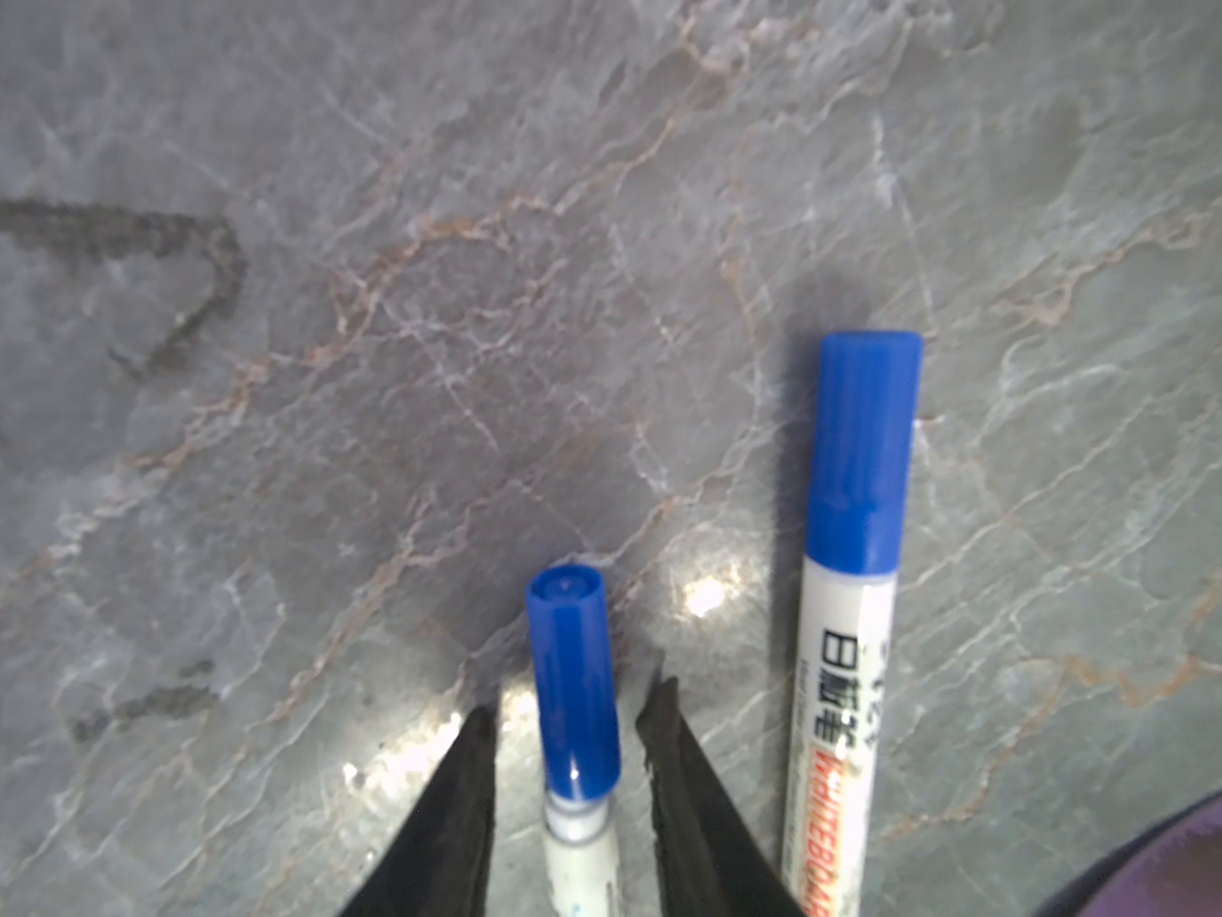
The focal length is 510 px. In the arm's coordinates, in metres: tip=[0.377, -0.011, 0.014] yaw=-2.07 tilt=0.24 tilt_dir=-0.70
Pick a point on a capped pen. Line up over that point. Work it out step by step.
Capped pen: at (574, 682)
Spot straight below the gripper: (568, 735)
Error right in the picture ≈ 0.000 m
Error up in the picture ≈ 0.018 m
Picture right, in the arm's axes = (cos(yaw), sin(yaw)) = (cos(-2.07), sin(-2.07)) = (-0.479, -0.878)
Picture up, in the arm's axes = (-sin(yaw), cos(yaw)) = (0.878, -0.479)
Move = error right · picture right + error up · picture up = 0.000 · (-0.479, -0.878) + 0.018 · (0.878, -0.479) = (0.016, -0.009) m
Target = tip + move = (0.377, -0.011) + (0.016, -0.009) = (0.393, -0.020) m
Length of the move = √(0.016² + (-0.009)²) = 0.018 m
Lined up before the move (within 0.02 m)? 0.018 < 0.02, so yes
